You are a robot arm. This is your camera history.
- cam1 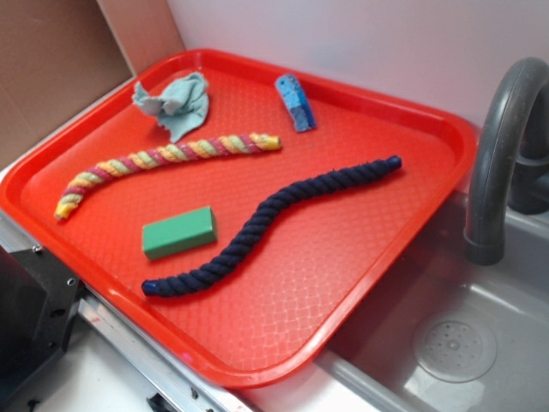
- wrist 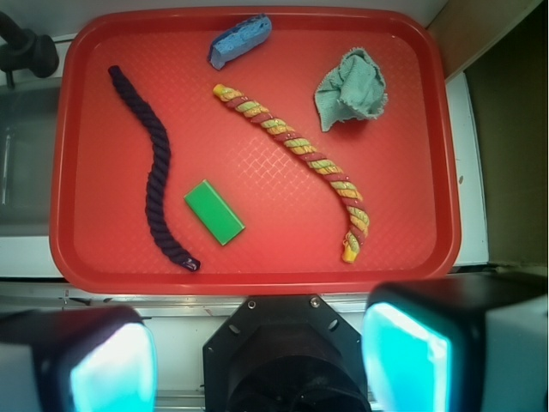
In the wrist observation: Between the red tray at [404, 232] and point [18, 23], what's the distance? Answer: Measured in 3D, the distance from the red tray at [404, 232] to point [18, 23] is 485 mm.
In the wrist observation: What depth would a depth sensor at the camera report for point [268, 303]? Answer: The distance between the lens and point [268, 303] is 264 mm.
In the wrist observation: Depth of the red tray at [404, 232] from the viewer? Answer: The camera sees the red tray at [404, 232] at a depth of 288 mm.
